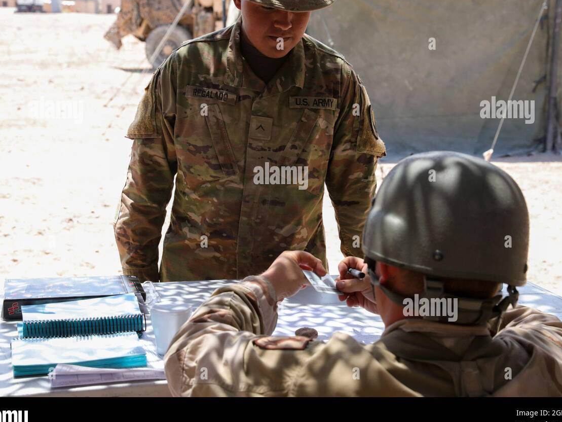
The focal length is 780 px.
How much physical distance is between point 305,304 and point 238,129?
2.57 feet

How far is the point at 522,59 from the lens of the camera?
33.6 feet

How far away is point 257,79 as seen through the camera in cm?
302

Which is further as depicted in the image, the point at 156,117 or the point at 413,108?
the point at 413,108

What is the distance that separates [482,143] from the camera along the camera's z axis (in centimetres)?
1049

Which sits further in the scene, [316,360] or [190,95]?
[190,95]

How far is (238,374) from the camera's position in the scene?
1498mm

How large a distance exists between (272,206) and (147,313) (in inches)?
31.4

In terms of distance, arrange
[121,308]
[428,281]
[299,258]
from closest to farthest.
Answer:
[428,281]
[299,258]
[121,308]

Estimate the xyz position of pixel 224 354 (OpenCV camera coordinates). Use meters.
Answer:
(-0.11, 0.28, 1.53)

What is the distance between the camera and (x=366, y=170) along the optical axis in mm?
3119

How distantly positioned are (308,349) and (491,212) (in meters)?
0.44

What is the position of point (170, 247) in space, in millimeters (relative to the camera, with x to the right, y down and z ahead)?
(-441, 146, 3129)

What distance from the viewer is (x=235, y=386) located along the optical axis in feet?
4.91

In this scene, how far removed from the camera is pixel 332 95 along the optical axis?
3.07 meters

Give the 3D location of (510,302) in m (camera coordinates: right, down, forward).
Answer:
(0.46, 0.18, 1.56)

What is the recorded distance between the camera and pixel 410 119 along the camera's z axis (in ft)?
34.1

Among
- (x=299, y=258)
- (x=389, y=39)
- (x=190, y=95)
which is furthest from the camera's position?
(x=389, y=39)

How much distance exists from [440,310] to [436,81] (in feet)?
30.0

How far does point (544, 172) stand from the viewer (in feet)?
31.2

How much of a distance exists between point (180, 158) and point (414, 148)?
7.70 meters

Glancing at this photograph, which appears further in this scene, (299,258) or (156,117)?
(156,117)

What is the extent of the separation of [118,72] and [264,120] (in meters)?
16.4
